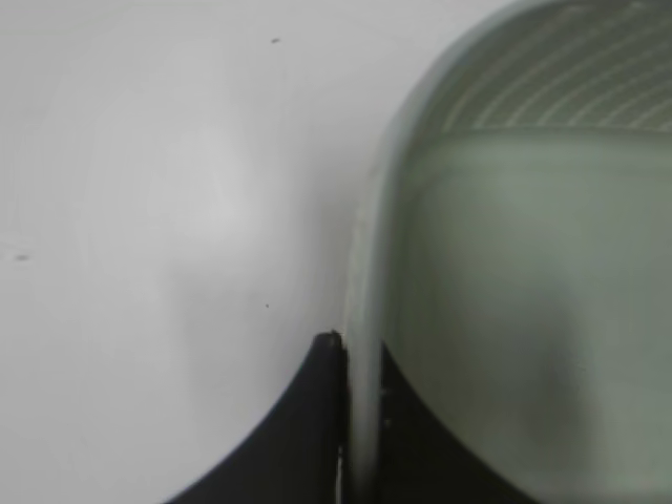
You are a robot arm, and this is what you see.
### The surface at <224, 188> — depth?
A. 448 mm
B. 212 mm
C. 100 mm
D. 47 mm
B.

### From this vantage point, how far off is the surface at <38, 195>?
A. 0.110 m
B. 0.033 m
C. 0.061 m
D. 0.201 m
D.

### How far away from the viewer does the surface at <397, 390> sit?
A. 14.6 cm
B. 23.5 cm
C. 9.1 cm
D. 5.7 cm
C.

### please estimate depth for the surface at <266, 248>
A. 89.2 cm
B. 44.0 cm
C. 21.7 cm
C.

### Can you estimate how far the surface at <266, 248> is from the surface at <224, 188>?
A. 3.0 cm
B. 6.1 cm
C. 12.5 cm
A.

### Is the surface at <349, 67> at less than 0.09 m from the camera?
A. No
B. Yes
A.

